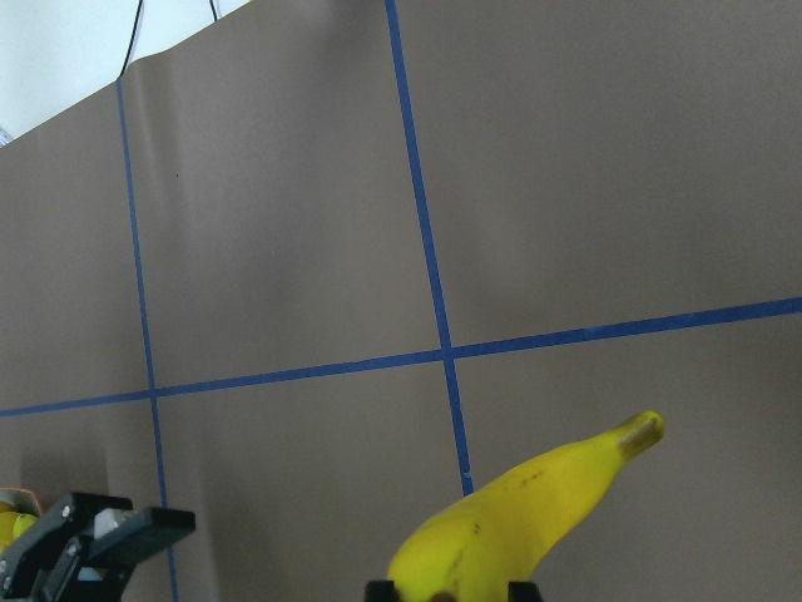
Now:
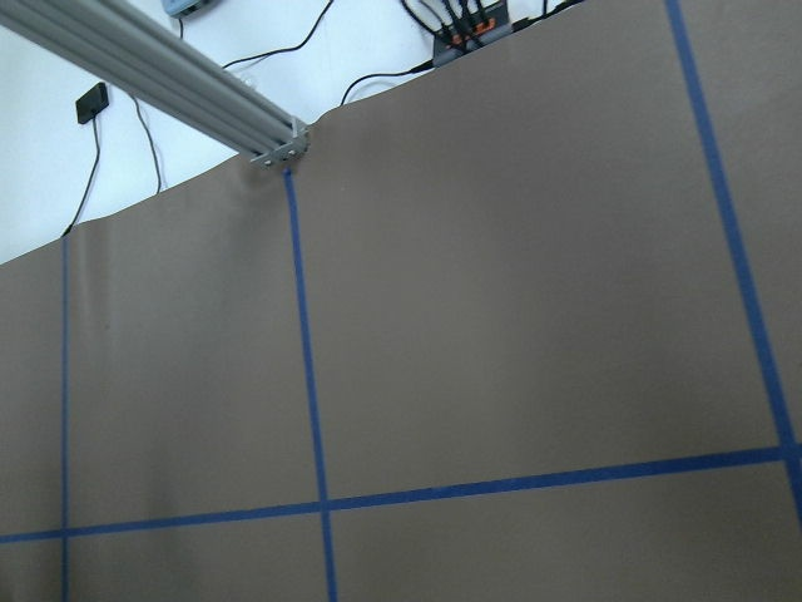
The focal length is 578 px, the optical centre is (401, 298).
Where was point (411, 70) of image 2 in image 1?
out of view
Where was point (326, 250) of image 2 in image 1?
[439, 60]
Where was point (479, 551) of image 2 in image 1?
[640, 395]
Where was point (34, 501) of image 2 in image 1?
[115, 364]
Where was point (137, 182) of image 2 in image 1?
[189, 19]
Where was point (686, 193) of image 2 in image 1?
out of view
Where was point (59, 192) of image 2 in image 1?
[101, 40]
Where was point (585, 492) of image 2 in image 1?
[785, 323]
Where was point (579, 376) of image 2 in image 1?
[783, 186]
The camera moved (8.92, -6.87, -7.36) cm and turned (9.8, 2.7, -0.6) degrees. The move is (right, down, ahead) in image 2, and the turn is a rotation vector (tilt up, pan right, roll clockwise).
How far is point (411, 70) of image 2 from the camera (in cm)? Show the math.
Same point in image 1: out of view, so can't triangulate
Estimated depth ≈ 71.4 cm
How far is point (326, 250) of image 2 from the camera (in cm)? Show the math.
Same point in image 1: (439, 60)
Lens distortion: small
With the camera's turn undone = (439, 60) rotated by (-9.8, -2.7, 0.6) degrees = (412, 170)
Disparity in x = 412 - 326 = 86 px
Pixels from centre = 412 - 401 = 11 px
Depth = (focal length · move right - pixels from centre · move ahead) / disparity = (578 · 8.92 - 11 · (-7.36)) / 86 = (5155.76 - (-80.96)) / 86 = 5236.72 / 86 = 60.9 cm
